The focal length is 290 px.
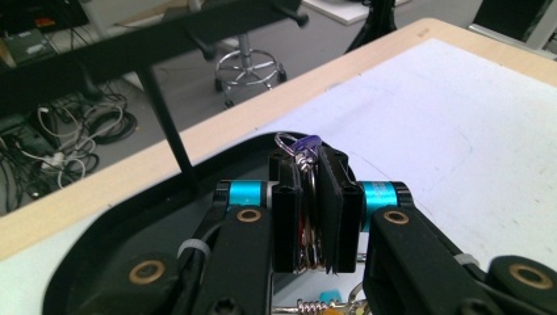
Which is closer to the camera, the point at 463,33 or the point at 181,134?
the point at 181,134

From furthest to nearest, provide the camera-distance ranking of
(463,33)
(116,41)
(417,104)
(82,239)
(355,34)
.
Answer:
1. (355,34)
2. (463,33)
3. (417,104)
4. (82,239)
5. (116,41)

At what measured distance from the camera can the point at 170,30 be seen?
0.18m

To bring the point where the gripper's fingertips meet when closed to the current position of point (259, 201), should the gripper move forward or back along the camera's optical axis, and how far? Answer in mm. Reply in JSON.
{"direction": "back", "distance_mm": 27}

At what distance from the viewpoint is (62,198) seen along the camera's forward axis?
35.5cm

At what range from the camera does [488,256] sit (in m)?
0.26

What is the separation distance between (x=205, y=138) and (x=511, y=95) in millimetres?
452

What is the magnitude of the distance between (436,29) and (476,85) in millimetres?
232

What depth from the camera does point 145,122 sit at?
143.1 centimetres

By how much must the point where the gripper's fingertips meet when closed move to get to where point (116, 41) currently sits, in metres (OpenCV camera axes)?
(-0.105, -0.076, 0.053)

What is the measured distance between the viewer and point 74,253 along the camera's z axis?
0.26 meters

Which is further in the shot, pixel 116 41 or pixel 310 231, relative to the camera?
pixel 116 41

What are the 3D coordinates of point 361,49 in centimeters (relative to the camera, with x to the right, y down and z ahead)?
(16.2, -21.2, 55.5)

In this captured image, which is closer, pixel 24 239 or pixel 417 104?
pixel 24 239

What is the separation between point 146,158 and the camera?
39.2 centimetres

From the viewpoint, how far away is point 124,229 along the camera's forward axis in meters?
0.30

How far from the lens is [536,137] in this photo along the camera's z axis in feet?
1.18

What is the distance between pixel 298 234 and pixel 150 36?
15.6 cm

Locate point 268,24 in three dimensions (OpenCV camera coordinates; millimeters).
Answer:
(-8, -101, 215)

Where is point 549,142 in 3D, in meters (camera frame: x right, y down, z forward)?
(0.337, -0.019, 0.352)

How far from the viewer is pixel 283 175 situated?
0.09 meters

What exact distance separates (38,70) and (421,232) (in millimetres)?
197

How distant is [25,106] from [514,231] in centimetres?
40.7

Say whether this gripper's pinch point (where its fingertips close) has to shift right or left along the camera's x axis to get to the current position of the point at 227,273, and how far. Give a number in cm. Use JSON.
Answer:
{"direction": "left", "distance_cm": 1.9}

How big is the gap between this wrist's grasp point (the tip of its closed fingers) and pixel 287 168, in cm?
1.9

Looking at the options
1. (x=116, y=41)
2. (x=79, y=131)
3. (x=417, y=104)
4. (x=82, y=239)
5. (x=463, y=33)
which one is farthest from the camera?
(x=79, y=131)

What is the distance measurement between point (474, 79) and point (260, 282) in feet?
1.71
